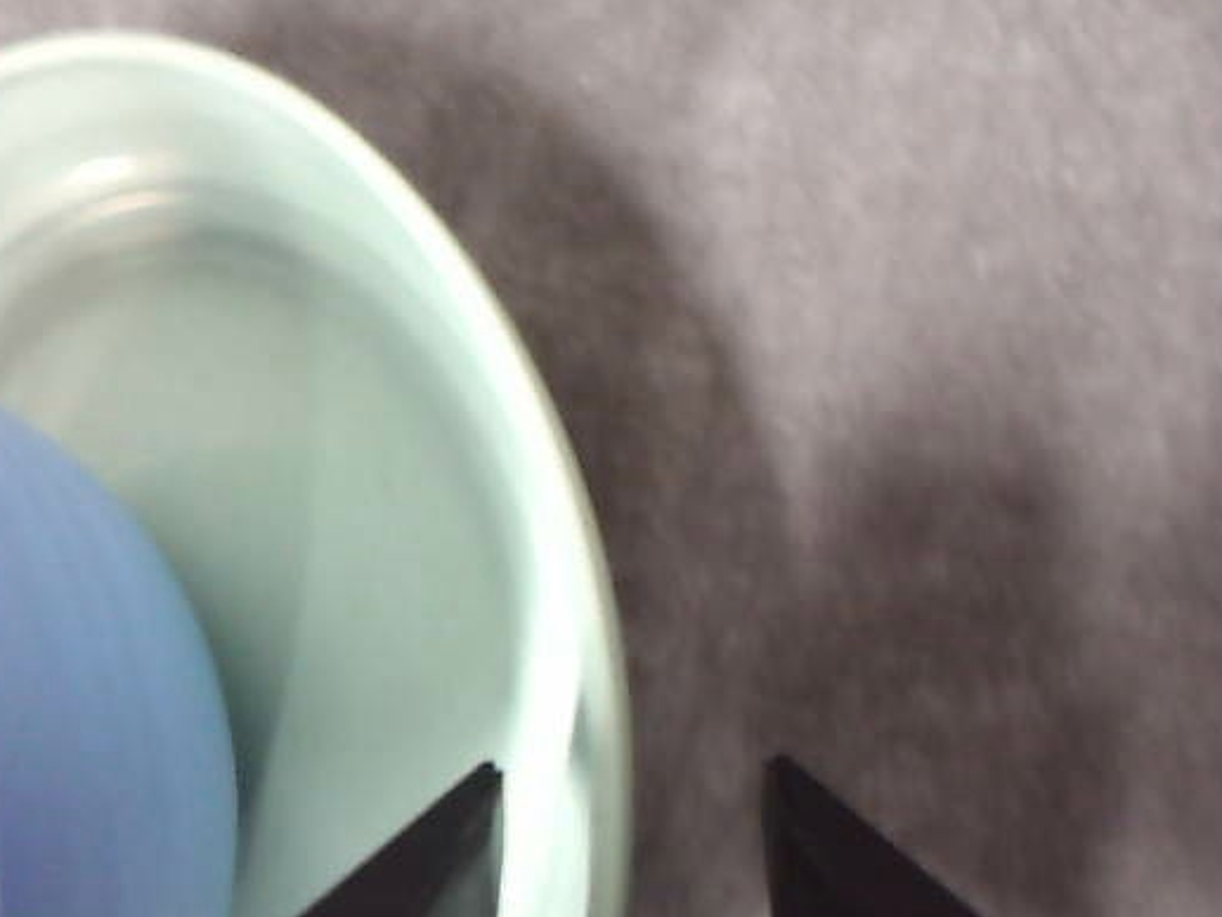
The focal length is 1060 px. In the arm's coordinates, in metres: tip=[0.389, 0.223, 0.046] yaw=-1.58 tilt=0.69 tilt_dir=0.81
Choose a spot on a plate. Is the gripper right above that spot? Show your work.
Plate: at (124, 235)
Going straight down, the gripper lands at: (640, 795)
Gap right in the image ≈ -0.091 m
Gap up in the image ≈ 0.080 m
Image right, in the arm's axes = (cos(yaw), sin(yaw)) = (cos(-1.58), sin(-1.58)) = (-0.009, -1.000)
Image up, in the arm's axes = (-sin(yaw), cos(yaw)) = (1.000, -0.009)
Move = gap right × image right + gap up × image up = -0.091 × (-0.009, -1.000) + 0.080 × (1.000, -0.009) = (0.081, 0.090) m
Target = tip + move = (0.389, 0.223) + (0.081, 0.090) = (0.470, 0.313) m
Distance to move = √(0.081² + 0.090²) = 0.121 m
Lined up (within 0.02 m)? 0.121 ≥ 0.02, so no
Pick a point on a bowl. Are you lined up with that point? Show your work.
Bowl: at (50, 790)
Going straight down, the gripper lands at: (640, 795)
Gap right in the image ≈ -0.044 m
Gap up in the image ≈ 0.003 m
Image right, in the arm's axes = (cos(yaw), sin(yaw)) = (cos(-1.58), sin(-1.58)) = (-0.009, -1.000)
Image up, in the arm's axes = (-sin(yaw), cos(yaw)) = (1.000, -0.009)
Move = gap right × image right + gap up × image up = -0.044 × (-0.009, -1.000) + 0.003 × (1.000, -0.009) = (0.003, 0.044) m
Target = tip + move = (0.389, 0.223) + (0.003, 0.044) = (0.392, 0.267) m
Distance to move = √(0.003² + 0.044²) = 0.044 m
Lined up (within 0.02 m)? 0.044 ≥ 0.02, so no
